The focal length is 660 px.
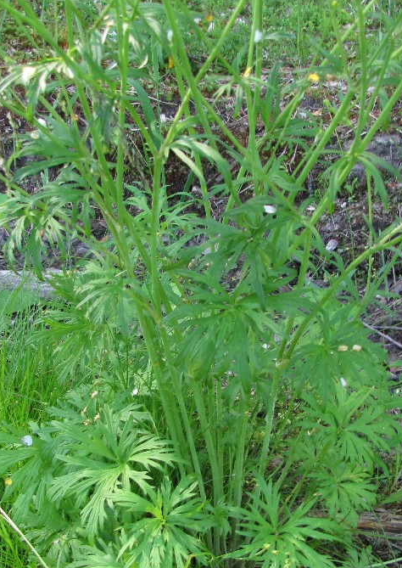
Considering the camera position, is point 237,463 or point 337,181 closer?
point 337,181

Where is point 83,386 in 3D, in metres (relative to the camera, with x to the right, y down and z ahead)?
(-0.33, 0.29, 1.85)

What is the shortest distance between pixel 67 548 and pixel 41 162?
987 millimetres

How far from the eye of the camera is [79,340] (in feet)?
5.75

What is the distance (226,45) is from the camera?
3.56 metres

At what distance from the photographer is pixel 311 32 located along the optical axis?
3.67 m

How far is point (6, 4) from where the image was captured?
1.16 m

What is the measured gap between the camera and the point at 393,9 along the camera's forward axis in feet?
12.3

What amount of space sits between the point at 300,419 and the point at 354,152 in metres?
0.93

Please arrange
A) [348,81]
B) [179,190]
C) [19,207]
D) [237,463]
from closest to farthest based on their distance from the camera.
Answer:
[348,81]
[19,207]
[237,463]
[179,190]

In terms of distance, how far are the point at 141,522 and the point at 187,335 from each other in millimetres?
450

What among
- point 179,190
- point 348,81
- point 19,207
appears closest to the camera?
point 348,81

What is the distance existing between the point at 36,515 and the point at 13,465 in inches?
8.0

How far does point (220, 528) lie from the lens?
1.62m

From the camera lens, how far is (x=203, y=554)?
1.48m

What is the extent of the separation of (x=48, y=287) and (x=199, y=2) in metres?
2.12

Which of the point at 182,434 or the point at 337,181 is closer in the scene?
the point at 337,181

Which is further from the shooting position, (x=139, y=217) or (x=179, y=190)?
(x=179, y=190)

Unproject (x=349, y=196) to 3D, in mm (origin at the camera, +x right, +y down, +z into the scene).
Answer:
(700, -409, 3121)

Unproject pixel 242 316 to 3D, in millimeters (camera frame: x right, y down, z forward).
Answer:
(83, 66, 1333)

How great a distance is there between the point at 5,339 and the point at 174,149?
139cm

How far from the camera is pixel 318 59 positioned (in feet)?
12.0

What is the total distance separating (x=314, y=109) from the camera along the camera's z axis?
133 inches
